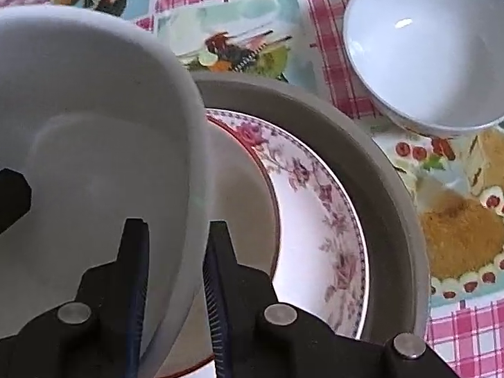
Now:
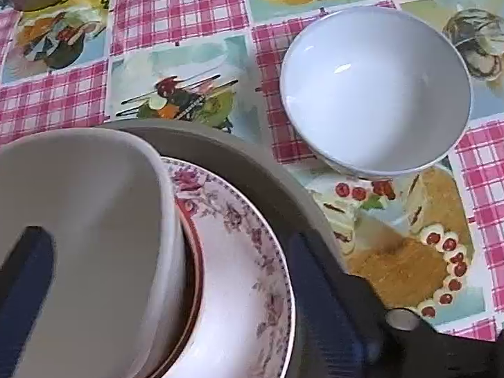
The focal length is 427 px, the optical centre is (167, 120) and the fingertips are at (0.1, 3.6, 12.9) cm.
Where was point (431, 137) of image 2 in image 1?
[492, 96]
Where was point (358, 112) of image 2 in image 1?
[421, 68]
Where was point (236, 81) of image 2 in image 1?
[290, 37]
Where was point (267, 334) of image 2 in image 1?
[337, 298]
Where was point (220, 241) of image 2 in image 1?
[286, 199]
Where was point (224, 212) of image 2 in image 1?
[289, 168]
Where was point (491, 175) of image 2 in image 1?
out of view
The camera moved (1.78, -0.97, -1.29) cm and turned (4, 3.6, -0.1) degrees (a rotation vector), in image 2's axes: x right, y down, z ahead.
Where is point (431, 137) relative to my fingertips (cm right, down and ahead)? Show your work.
Same point in image 1: (492, 96)
Lens distortion: too large to triangulate
Estimated depth ≈ 21.1 cm
Right of the camera ≈ 15.2 cm
Down from the camera ≈ 1.0 cm
Offset = (right, down, depth) - fingertips = (15.2, 1.0, 21.1) - (0.1, 3.6, 12.9) = (15.1, -2.6, 8.2) cm
Is that point where the fingertips would close? no
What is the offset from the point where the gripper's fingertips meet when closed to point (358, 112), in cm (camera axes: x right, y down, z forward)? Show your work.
Same point in image 1: (421, 68)
Lens distortion: too large to triangulate
Estimated depth ≈ 25.4 cm
Right of the camera ≈ 12.3 cm
Down from the camera ≈ -0.5 cm
Offset = (right, down, depth) - fingertips = (12.3, -0.5, 25.4) - (0.1, 3.6, 12.9) = (12.2, -4.1, 12.5) cm
Is that point where the fingertips would close? no
